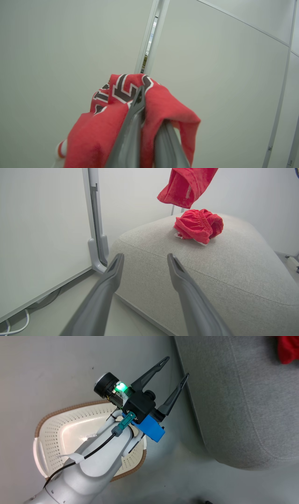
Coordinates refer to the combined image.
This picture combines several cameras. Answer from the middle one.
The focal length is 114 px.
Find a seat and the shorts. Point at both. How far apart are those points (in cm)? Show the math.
Seat: at (210, 268), depth ≈ 26.8 cm
Shorts: at (198, 225), depth ≈ 31.9 cm
Offset across the image ≈ 11.3 cm
Depth offset = 31.9 - 26.8 = 5.1 cm
Total distance = √(offset across the image² + depth offset²) = √(11.3² + 5.1²) = 12.4 cm
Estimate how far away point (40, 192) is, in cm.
36.7
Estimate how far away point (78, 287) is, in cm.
61.2
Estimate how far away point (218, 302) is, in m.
0.239
